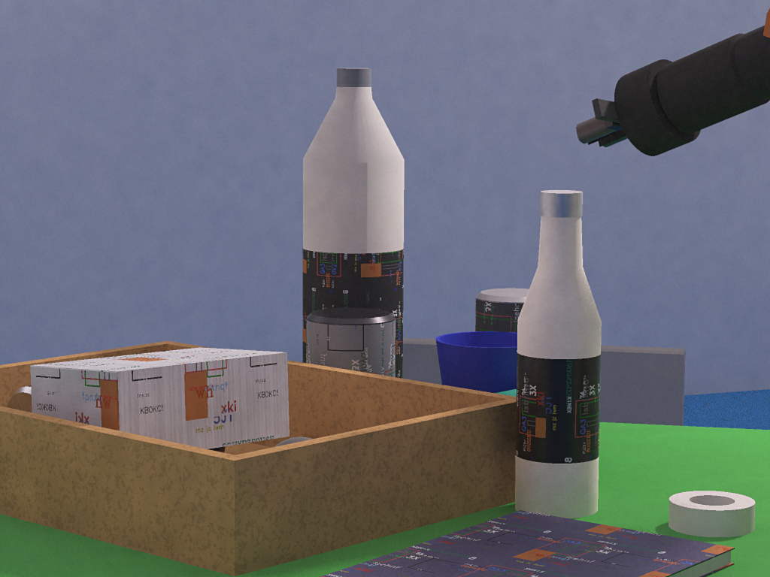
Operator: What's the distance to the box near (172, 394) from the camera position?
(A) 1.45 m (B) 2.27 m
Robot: (A)
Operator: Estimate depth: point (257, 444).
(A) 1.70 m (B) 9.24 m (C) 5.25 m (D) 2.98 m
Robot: (A)
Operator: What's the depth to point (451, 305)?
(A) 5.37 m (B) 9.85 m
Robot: (A)
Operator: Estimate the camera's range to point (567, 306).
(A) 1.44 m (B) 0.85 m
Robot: (A)
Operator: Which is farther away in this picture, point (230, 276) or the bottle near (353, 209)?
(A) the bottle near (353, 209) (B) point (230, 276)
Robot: (B)
